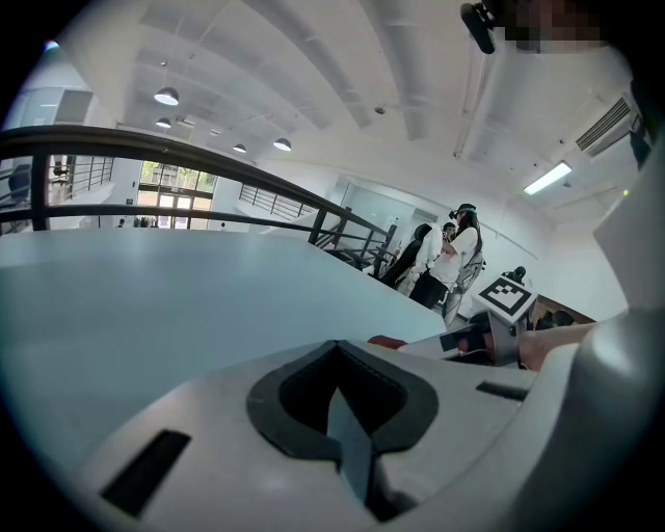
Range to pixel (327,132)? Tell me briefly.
Close to 4.223 m.
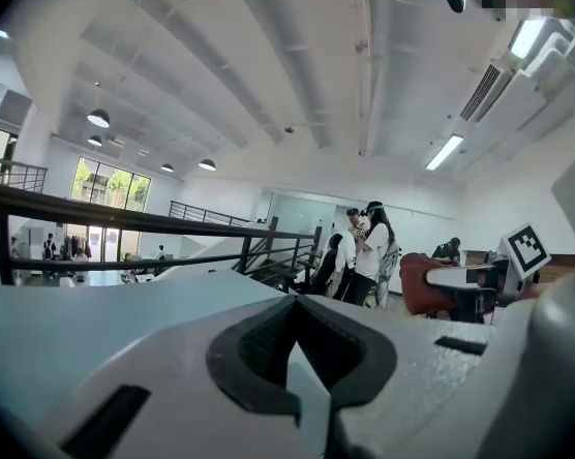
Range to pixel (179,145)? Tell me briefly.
Close to 4.873 m.
